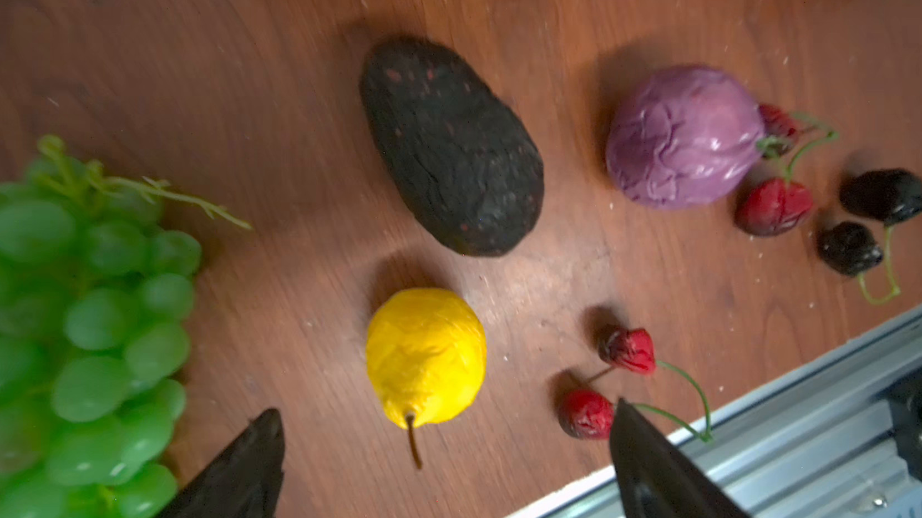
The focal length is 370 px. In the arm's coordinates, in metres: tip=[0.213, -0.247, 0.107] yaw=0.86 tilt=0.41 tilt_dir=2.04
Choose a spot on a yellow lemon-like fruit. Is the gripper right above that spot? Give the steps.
Yellow lemon-like fruit: at (424, 355)
Spot straight below the gripper: (423, 335)
Gap right in the picture ≈ 0.000 m
Gap up in the picture ≈ -0.006 m
Picture right, in the arm's axes = (cos(yaw), sin(yaw)) = (cos(0.86), sin(0.86)) = (0.652, 0.758)
Picture up, in the arm's axes = (-sin(yaw), cos(yaw)) = (-0.758, 0.652)
Move = gap right · picture right + gap up · picture up = 0.000 · (0.652, 0.758) + (-0.006) · (-0.758, 0.652) = (0.005, -0.004) m
New position = tip + move = (0.213, -0.247) + (0.005, -0.004) = (0.218, -0.251) m
Distance to move = √(0.005² + (-0.004)²) = 0.006 m
Lined up (within 0.02 m)? 0.006 < 0.02, so yes
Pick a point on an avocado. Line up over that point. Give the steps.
Avocado: at (450, 147)
Spot straight below the gripper: (423, 335)
Gap right in the picture ≈ 0.009 m
Gap up in the picture ≈ 0.067 m
Picture right, in the arm's axes = (cos(yaw), sin(yaw)) = (cos(0.86), sin(0.86)) = (0.652, 0.758)
Picture up, in the arm's axes = (-sin(yaw), cos(yaw)) = (-0.758, 0.652)
Move = gap right · picture right + gap up · picture up = 0.009 · (0.652, 0.758) + 0.067 · (-0.758, 0.652) = (-0.045, 0.051) m
New position = tip + move = (0.213, -0.247) + (-0.045, 0.051) = (0.168, -0.196) m
Distance to move = √((-0.045)² + 0.051²) = 0.068 m
Lined up before the move (within 0.02 m)? 0.068 ≥ 0.02, so no
